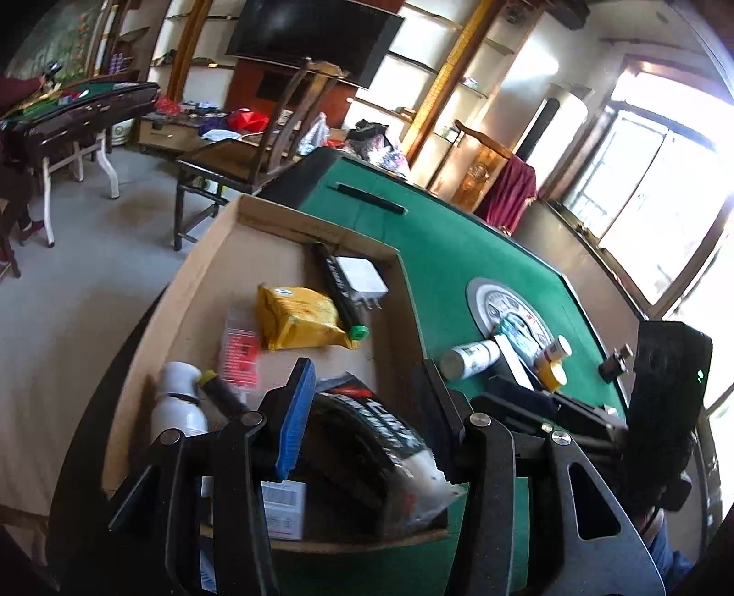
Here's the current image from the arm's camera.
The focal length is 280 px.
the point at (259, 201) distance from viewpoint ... 0.28 m.
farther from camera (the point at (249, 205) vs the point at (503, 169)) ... The point at (503, 169).
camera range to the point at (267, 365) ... 0.20 m.
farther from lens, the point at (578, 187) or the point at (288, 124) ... The point at (578, 187).
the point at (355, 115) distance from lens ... 1.91 m.
